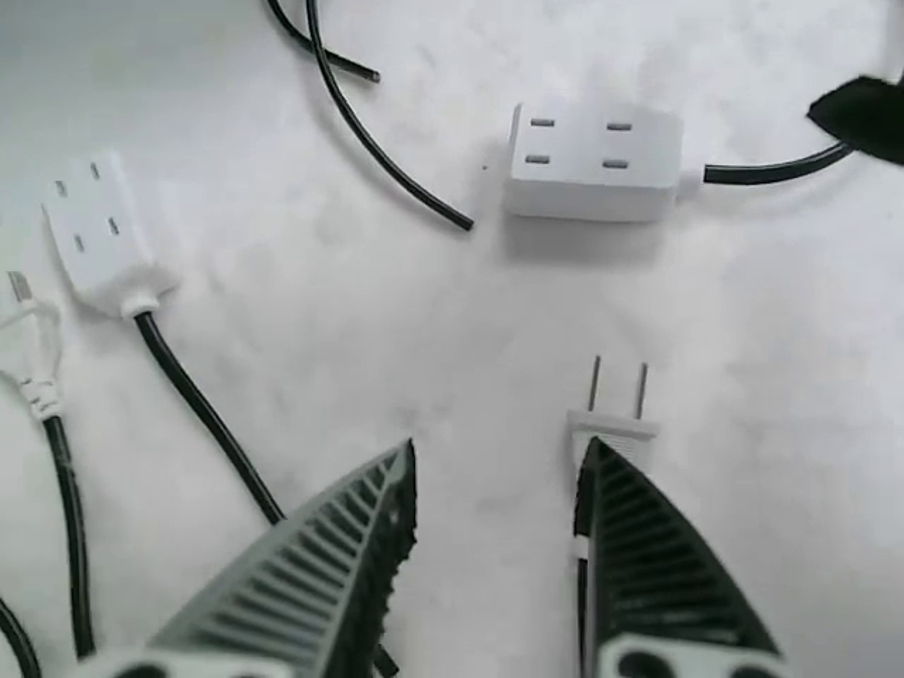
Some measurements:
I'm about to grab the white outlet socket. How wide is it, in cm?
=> 3.1 centimetres
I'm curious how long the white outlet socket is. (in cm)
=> 4.7 centimetres
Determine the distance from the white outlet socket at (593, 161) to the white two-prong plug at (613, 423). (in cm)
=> 7.2 centimetres
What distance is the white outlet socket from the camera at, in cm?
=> 17.9 centimetres
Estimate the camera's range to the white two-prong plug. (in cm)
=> 17.4 centimetres
